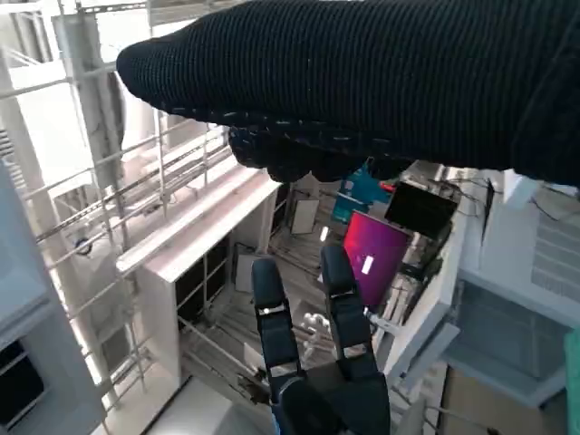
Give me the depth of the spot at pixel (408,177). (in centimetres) It's 222.8 cm away.
